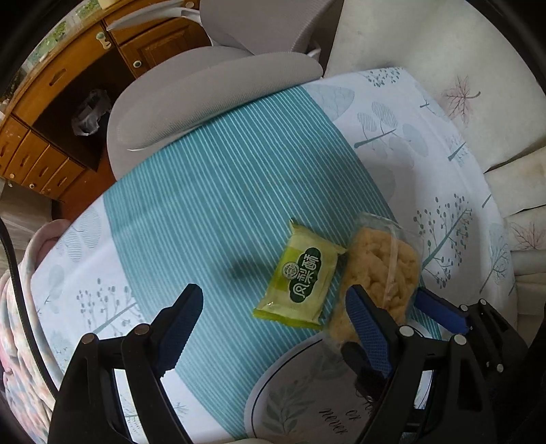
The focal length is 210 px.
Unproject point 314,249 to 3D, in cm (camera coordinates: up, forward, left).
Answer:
(-1.1, 14.0, -2.9)

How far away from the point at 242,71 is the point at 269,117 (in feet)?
0.201

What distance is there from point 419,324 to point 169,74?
717 millimetres

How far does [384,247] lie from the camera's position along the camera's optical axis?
130mm

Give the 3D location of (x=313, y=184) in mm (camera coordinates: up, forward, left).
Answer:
(38, 163, -33)

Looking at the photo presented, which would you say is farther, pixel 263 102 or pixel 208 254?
pixel 263 102

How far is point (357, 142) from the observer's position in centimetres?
17.2

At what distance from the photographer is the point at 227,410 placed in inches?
5.17

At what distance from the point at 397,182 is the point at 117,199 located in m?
0.260

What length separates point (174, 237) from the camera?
153 millimetres

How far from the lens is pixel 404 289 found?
0.126 m

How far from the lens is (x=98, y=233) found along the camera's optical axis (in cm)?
15.0

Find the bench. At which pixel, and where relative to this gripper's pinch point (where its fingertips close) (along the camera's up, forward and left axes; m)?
[211, 191], offset (0.067, 0.029, 0.048)

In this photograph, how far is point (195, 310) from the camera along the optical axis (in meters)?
0.103

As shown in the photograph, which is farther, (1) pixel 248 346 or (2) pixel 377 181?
(2) pixel 377 181

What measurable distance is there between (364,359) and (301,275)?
0.224 ft

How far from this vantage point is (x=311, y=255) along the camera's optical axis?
5.47 inches

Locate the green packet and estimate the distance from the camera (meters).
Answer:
[300, 279], 0.137 meters
